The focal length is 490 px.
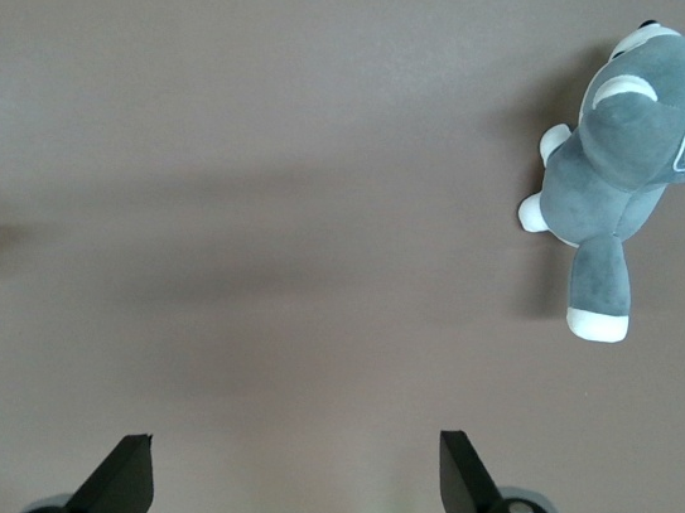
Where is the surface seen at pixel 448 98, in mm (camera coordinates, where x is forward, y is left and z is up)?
(500, -107, 160)

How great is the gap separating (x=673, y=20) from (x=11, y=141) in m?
0.681

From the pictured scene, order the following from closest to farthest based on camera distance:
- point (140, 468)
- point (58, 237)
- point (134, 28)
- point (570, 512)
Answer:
point (140, 468) < point (134, 28) < point (58, 237) < point (570, 512)

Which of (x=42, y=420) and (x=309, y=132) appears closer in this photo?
(x=309, y=132)

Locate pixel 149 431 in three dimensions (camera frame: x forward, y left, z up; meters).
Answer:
(0.611, 0.247, -0.224)

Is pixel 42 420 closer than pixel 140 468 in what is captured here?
No

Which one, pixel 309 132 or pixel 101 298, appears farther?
pixel 101 298

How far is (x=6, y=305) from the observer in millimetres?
560

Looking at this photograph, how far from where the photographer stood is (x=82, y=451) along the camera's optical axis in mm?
620

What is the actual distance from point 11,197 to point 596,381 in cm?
70.9

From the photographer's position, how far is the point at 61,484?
2.080ft

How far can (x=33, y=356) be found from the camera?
1.900 ft

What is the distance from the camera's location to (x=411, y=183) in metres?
0.524

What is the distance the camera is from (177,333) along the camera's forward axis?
573 mm

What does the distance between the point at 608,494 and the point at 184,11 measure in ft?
2.525

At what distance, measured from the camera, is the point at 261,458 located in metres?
0.625

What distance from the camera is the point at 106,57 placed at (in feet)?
1.589

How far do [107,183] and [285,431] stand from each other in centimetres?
36.5

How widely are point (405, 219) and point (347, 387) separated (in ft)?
0.716

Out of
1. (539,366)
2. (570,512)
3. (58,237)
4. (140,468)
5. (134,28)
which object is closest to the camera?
(140,468)

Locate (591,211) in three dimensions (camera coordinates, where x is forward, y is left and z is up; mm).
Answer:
(446, -225, 41)

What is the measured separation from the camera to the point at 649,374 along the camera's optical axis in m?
0.593

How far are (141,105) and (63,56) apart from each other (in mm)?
89
